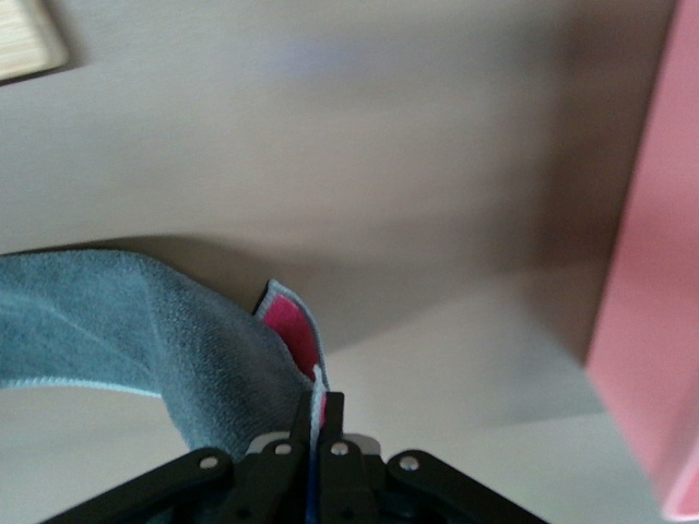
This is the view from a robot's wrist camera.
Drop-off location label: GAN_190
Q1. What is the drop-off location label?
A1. GAN_190

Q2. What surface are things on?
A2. They are on a plain, smooth, pale greyish surface.

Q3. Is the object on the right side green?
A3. No, the object on the right side is pink.

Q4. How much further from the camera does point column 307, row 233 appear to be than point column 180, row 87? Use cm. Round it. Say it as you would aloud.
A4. Four centimetres.

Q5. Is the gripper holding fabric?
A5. Yes, it is.

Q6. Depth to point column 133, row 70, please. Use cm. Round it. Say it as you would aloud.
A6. Nineteen centimetres.

